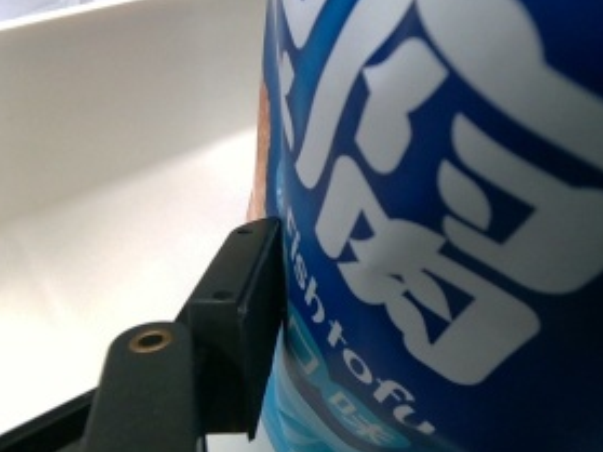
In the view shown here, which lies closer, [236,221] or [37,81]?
[37,81]

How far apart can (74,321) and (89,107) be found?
0.080m

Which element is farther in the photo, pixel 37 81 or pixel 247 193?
pixel 247 193

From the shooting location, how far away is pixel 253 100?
23.0 centimetres

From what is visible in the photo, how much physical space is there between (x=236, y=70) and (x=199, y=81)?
0.058 feet

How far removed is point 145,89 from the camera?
193mm

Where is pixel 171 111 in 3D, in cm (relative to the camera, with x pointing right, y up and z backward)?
(-5.5, 4.9, -20.7)

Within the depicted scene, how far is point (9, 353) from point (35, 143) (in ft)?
0.248

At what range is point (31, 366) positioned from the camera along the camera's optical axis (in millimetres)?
174

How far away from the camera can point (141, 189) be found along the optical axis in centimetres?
21.9

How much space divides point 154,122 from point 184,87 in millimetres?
20

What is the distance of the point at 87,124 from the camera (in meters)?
0.188

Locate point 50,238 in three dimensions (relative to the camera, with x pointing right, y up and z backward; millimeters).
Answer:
(-102, -5, -202)

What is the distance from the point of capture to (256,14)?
19.7 centimetres

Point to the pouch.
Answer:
[541, 178]

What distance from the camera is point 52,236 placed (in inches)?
7.97

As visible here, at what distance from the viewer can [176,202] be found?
0.710 ft
